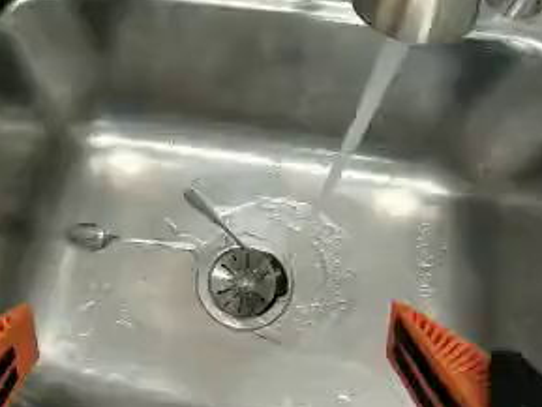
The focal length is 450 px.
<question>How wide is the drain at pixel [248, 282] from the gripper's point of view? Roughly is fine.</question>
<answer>approx. 4 in</answer>
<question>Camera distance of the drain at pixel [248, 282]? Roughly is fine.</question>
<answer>approx. 21 in</answer>
